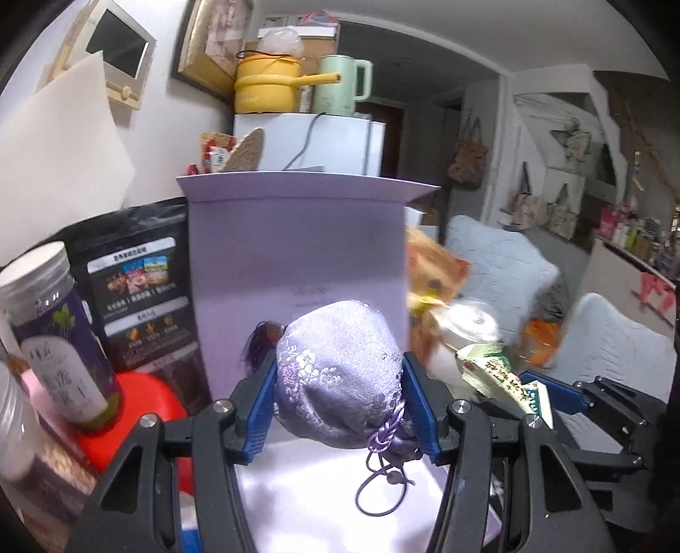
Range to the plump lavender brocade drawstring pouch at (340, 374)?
0.094 m.
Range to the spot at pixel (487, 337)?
0.264 m.
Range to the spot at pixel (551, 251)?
1.664 m.
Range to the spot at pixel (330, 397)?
0.092 m.
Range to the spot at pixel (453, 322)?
0.289 m.
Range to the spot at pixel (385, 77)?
2.068 m.
